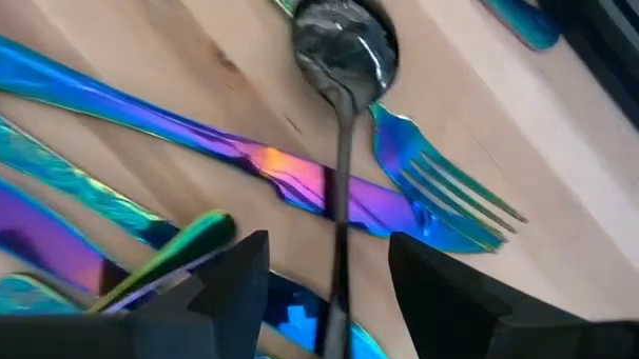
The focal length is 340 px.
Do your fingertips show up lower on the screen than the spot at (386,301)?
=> No.
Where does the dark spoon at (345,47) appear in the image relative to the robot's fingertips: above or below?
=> In the image, the dark spoon at (345,47) is above the robot's fingertips.
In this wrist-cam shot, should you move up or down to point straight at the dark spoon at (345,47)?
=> Needs to go up.
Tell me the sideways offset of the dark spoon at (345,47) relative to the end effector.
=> 8 mm to the right to line up with the dark spoon at (345,47).
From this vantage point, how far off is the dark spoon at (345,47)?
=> I'd say 139 mm.
